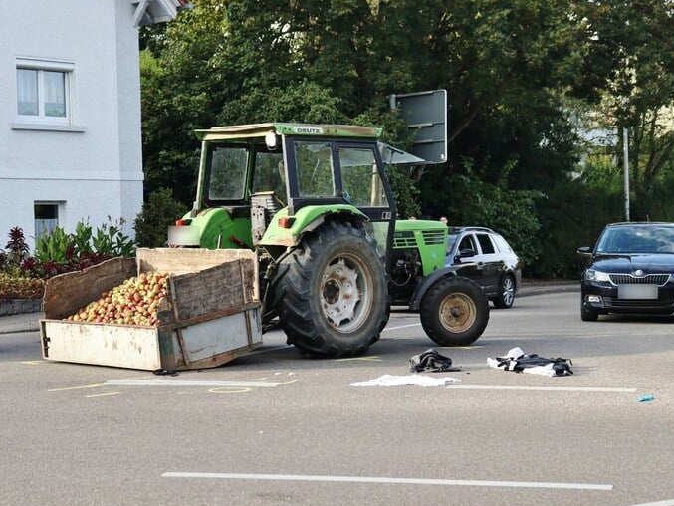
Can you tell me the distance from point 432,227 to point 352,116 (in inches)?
569

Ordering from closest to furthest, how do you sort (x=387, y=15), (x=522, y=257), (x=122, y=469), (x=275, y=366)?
(x=122, y=469)
(x=275, y=366)
(x=387, y=15)
(x=522, y=257)

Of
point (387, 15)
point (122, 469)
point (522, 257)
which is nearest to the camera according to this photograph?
point (122, 469)

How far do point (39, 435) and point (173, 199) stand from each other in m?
20.8

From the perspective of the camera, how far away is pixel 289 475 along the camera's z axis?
7.16 m

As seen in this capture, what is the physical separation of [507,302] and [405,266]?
988cm

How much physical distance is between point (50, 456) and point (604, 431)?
3822 millimetres

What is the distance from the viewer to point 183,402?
33.8 feet

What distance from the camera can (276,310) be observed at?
13.4m

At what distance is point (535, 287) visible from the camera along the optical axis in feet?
108

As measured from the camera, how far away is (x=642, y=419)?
368 inches

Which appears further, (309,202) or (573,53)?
(573,53)

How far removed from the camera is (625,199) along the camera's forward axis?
130 feet

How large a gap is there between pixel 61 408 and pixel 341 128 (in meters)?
5.48

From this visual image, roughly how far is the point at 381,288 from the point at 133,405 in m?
4.40

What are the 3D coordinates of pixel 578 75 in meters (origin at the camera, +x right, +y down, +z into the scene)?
(5.99, -4.40, 31.15)

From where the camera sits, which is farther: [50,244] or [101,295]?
[50,244]

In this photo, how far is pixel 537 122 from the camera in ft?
112

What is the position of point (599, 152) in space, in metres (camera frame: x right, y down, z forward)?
(10.43, -3.97, 49.88)

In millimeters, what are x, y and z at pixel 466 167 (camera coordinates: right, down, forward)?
(3468, -2282, 33546)

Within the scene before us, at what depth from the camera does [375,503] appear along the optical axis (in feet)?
21.2

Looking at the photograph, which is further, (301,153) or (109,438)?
(301,153)

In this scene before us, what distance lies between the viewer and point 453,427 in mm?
8907
